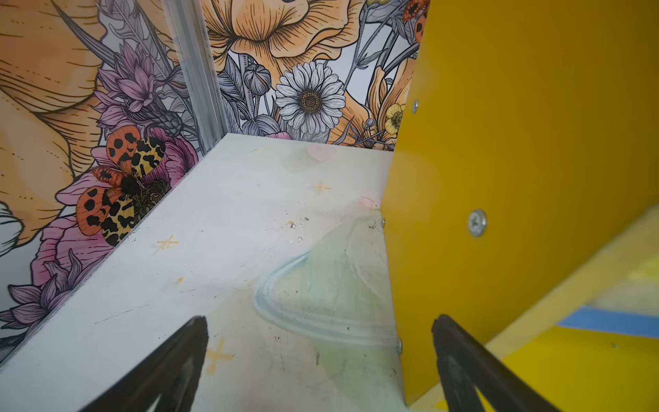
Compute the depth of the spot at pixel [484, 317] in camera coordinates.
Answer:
I'd estimate 91 millimetres.
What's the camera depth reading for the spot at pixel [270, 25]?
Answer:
Approximately 363 millimetres.
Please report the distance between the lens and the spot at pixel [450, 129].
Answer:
The camera is 130 millimetres from the spot at pixel [450, 129].
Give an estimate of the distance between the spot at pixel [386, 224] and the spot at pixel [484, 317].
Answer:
Somewhere around 174 millimetres.
